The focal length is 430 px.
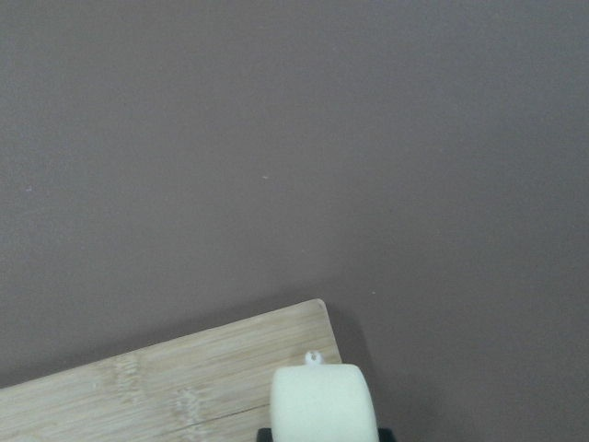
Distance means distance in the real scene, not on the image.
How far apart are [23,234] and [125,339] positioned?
2.85 inches

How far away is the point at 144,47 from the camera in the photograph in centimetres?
21.9

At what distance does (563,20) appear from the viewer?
0.21 metres

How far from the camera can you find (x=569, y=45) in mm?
207

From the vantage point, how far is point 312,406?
0.13 meters

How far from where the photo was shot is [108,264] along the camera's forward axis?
0.20m

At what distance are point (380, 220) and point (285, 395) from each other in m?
0.09

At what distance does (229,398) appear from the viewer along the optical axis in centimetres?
16.9

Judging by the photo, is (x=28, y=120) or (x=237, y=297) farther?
(x=28, y=120)

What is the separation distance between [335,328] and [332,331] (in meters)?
0.01

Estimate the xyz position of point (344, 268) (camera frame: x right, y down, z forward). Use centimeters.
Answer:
(2.2, 2.0, 19.4)

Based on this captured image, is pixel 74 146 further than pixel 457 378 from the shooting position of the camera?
Yes

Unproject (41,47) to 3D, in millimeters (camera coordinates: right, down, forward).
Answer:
(-132, -92, 222)

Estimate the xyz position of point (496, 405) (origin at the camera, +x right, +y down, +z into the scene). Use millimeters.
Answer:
(85, 77, 181)

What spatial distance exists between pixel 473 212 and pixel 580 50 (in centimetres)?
9.8

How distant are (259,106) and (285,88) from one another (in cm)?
1.5

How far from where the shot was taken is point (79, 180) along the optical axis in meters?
0.21

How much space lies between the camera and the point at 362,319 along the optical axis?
0.621 ft

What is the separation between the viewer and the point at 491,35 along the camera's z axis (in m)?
0.21

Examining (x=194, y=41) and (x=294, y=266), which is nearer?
(x=294, y=266)

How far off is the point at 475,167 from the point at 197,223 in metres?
0.13
